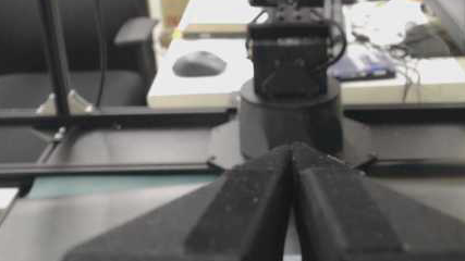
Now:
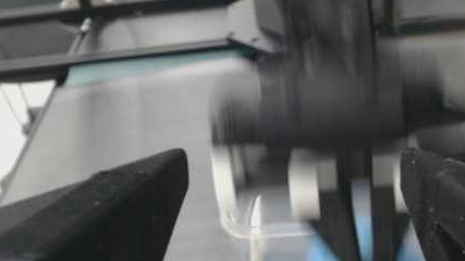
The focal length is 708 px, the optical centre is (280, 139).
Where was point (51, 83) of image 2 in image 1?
[13, 192]
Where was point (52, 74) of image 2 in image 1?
[16, 183]
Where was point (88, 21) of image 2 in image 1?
[63, 130]
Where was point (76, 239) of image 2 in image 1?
on the gripper
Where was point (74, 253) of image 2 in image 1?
on the gripper
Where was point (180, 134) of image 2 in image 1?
out of view
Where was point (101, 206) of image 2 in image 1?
on the gripper
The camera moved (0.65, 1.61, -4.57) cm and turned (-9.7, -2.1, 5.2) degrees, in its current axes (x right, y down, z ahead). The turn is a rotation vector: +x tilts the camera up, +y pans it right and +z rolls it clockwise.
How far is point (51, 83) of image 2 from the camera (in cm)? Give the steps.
Match in image 1: (13, 192)
Lens distortion: small
Without the rotation = (13, 192) rotated by (9.7, 2.1, -5.2) degrees = (43, 95)
Disparity in y = 95 - 83 = 12 px
Pixels from centre = 95 - 139 = -44 px
Depth = (focal length · move down - pixels from centre · move ahead) / disparity = (708 · 1.61 - (-44) · (-4.57)) / 12 = (1139.88 - 201.08) / 12 = 938.8 / 12 = 78.2 cm
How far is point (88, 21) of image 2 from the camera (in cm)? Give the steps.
Match in image 1: (63, 130)
Lens distortion: small
Without the rotation = (63, 130) rotated by (9.7, 2.1, -5.2) degrees = (83, 28)
Disparity in y = 28 - 21 = 7 px, too small to triangulate
Estimated depth ≈ 87.0 cm
